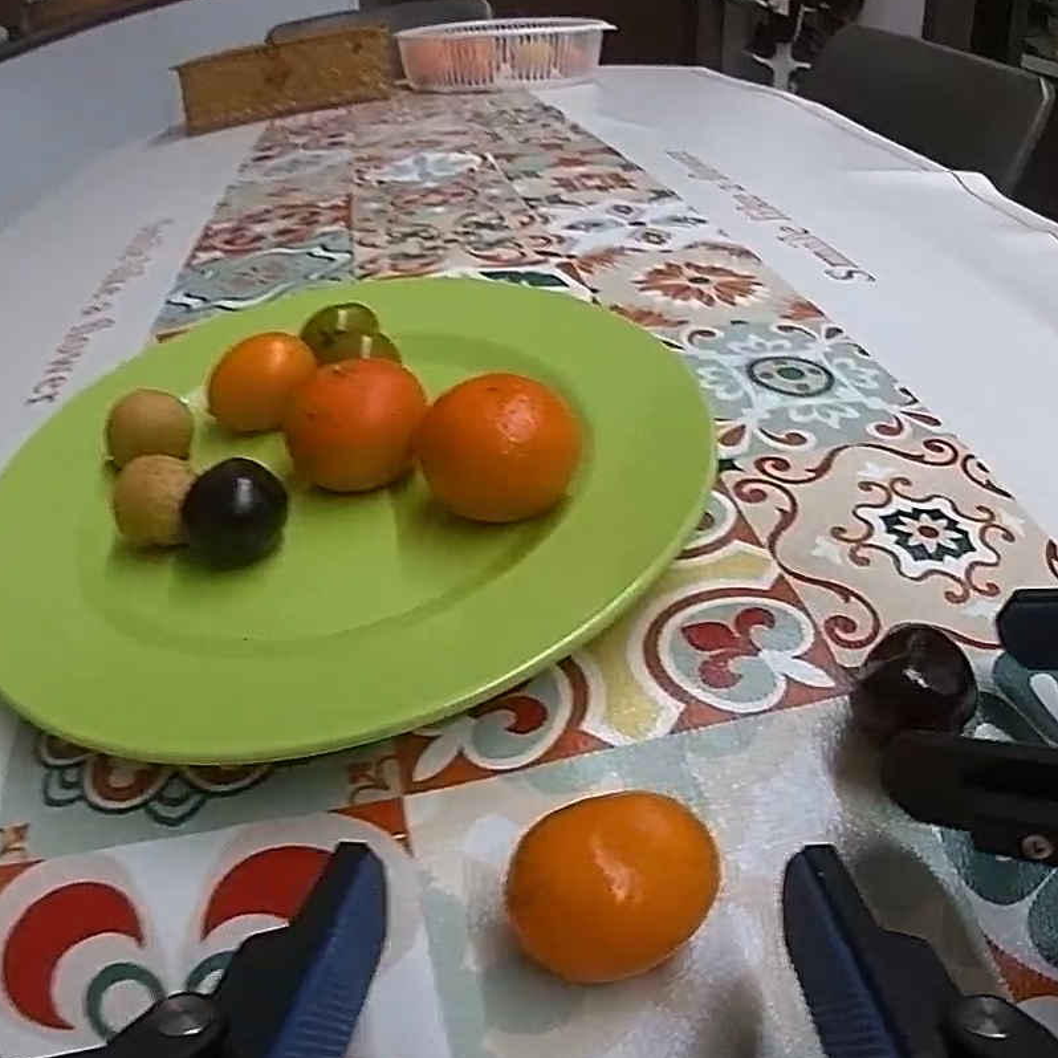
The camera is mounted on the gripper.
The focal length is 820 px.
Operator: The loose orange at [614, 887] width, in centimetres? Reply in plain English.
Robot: 3.5 cm wide.
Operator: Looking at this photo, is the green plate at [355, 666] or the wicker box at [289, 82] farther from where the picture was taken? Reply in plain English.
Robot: The wicker box is the farther one.
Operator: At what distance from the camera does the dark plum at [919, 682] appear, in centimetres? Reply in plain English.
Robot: Depth: 14.9 cm.
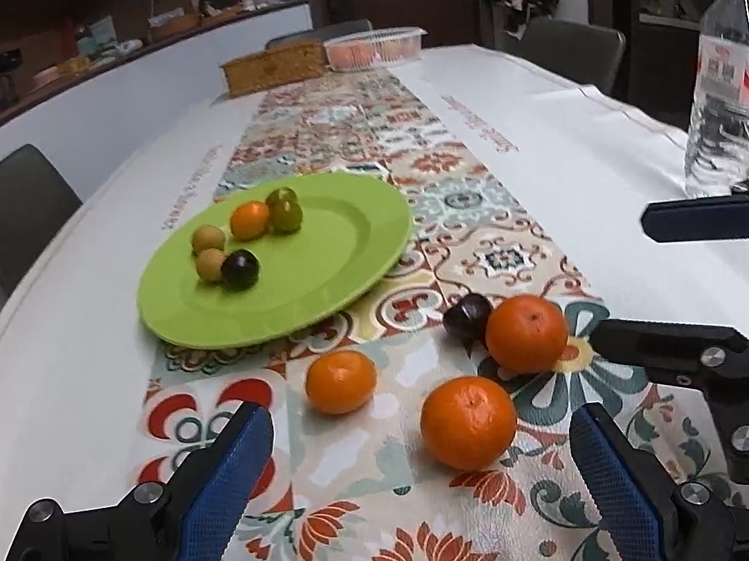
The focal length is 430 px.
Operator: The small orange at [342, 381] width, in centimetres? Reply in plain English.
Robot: 3.5 cm wide.
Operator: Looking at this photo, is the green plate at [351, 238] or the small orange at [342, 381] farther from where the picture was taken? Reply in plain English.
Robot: The green plate is the farther one.
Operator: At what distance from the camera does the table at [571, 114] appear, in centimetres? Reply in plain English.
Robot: Depth: 52.8 cm.
